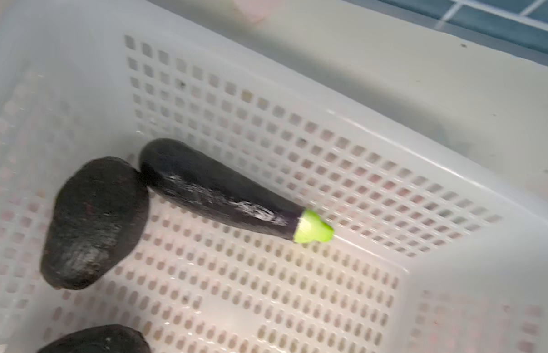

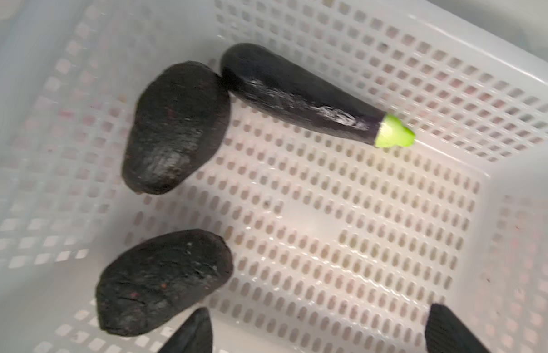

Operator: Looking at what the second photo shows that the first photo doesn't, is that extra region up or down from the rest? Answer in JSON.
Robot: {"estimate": "down"}
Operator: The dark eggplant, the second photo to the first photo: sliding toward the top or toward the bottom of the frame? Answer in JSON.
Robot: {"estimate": "toward the bottom"}
